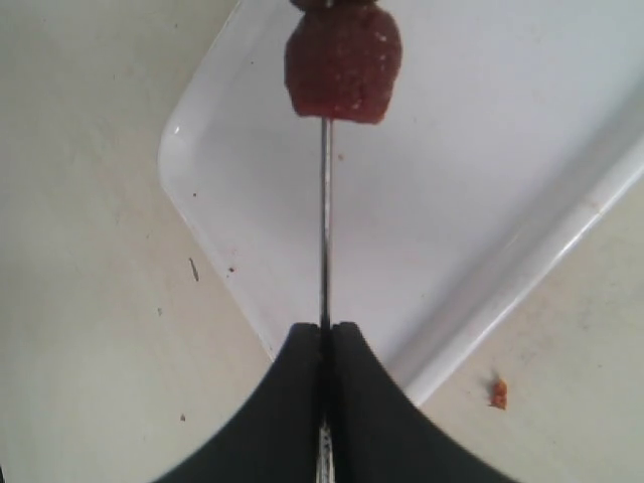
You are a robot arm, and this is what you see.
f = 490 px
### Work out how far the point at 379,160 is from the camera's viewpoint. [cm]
19 centimeters

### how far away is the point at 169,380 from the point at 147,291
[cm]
5 centimeters

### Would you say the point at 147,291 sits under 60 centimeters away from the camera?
yes

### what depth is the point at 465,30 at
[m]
0.18 meters

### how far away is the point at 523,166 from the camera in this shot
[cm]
16 centimeters

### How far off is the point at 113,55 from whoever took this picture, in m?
0.33 meters

